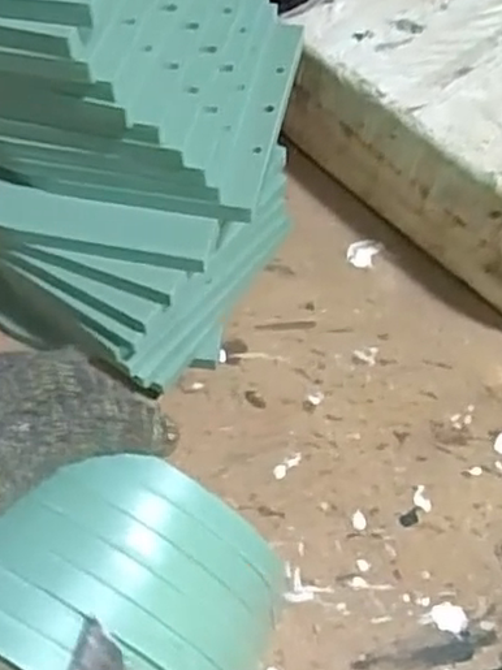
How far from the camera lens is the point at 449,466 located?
1.593 ft

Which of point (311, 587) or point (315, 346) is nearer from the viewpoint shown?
point (311, 587)

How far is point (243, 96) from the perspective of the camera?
0.46m

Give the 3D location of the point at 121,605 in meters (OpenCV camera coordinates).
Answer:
(-0.045, 0.094, 0.283)

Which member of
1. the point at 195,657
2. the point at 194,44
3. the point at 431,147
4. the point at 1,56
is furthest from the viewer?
the point at 431,147

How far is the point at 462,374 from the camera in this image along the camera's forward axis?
20.42 inches

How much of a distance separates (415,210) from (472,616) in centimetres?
24.8

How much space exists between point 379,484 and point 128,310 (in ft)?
0.58

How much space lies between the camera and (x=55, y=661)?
0.27 meters

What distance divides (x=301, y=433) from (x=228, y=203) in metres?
0.15

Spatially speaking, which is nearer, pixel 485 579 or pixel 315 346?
pixel 485 579

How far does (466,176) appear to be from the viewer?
0.48 metres

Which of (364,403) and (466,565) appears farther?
(364,403)

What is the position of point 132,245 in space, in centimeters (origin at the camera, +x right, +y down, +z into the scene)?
(-6.3, -4.7, 43.7)

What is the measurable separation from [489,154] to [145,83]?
0.20m

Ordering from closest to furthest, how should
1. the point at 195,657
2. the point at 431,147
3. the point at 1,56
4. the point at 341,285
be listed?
the point at 195,657, the point at 1,56, the point at 431,147, the point at 341,285

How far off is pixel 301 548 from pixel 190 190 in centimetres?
20.5

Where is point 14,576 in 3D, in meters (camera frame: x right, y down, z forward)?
(-0.080, 0.082, 0.275)

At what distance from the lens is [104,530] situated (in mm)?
290

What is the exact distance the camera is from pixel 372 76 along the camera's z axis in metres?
0.51

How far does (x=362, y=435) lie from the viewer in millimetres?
497

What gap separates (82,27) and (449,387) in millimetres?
297

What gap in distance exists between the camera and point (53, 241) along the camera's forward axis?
17.52 inches
